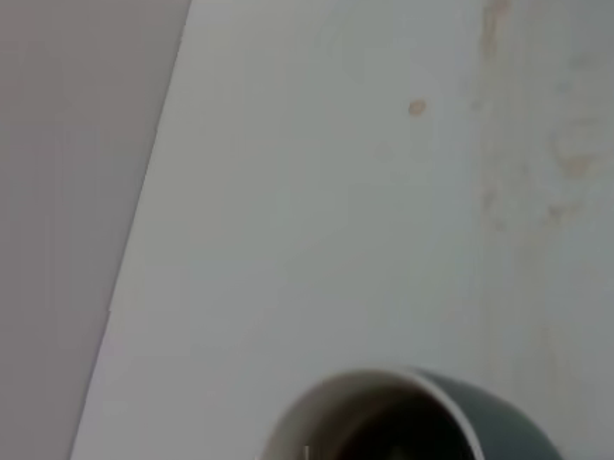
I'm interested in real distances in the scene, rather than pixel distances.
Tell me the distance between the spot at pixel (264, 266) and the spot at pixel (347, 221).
0.049 m.
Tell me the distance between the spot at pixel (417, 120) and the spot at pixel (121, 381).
0.203 m.
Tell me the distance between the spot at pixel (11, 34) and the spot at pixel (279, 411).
0.225 m.
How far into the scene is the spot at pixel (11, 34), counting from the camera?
0.418 m.
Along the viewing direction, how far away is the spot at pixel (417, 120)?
0.408 m.
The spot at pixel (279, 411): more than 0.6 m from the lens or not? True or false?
False.
